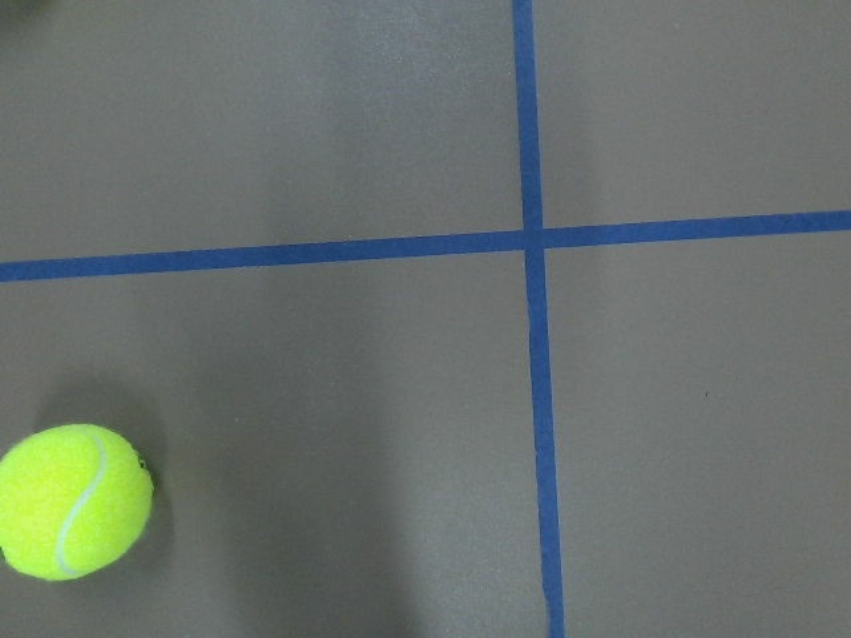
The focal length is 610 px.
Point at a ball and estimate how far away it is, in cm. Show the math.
Pixel: (75, 484)
Endpoints: (76, 424), (76, 577)
Size in pixels = 577 - 424 = 153 px
True size ≈ 6.7 cm
Distance = focal length * true size / size in pixels = 610 * 6.7 / 153 = 26.7 cm
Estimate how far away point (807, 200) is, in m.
0.314
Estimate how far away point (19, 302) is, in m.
0.319
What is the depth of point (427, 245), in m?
0.317
